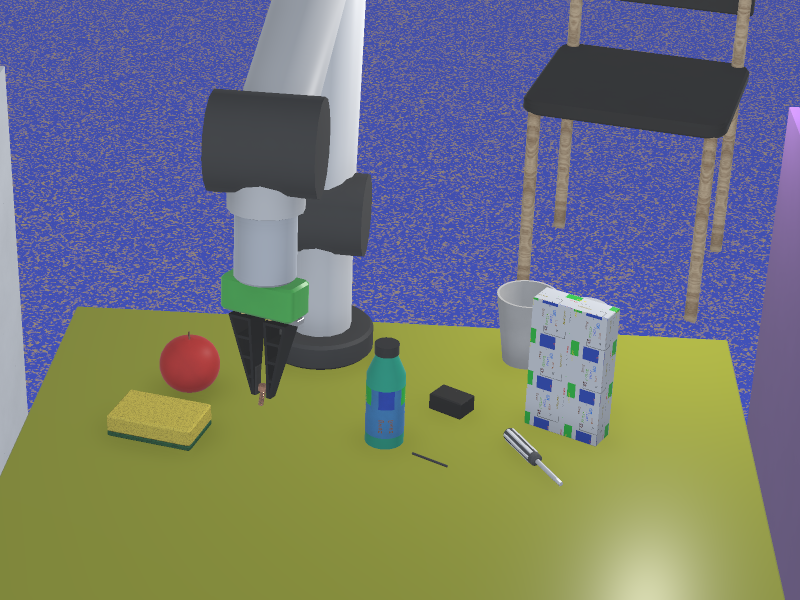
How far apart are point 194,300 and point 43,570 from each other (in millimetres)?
2114

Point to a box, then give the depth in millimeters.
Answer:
[571, 365], 2268 millimeters

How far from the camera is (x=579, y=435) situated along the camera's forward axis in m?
2.301

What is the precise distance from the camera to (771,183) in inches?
189.55

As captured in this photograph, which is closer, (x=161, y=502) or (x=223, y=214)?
(x=161, y=502)

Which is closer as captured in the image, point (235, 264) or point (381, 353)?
point (235, 264)

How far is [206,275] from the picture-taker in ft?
13.889

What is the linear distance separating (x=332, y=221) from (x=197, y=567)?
525mm

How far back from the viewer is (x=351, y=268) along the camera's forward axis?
244.7 centimetres

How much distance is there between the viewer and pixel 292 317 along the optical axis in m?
1.992

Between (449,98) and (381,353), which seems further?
(449,98)

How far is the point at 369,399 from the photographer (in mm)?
2253

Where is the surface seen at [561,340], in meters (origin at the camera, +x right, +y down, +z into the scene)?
(0.195, 0.049, 2.262)

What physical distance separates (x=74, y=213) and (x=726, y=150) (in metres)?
1.555

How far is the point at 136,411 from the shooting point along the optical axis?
7.482 ft

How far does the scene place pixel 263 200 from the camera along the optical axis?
1938 millimetres

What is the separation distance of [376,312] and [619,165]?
1.078 metres

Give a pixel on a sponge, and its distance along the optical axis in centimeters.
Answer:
[159, 420], 226.3 centimeters

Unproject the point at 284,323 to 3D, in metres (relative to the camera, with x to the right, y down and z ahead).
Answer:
(-0.124, 0.025, 2.012)
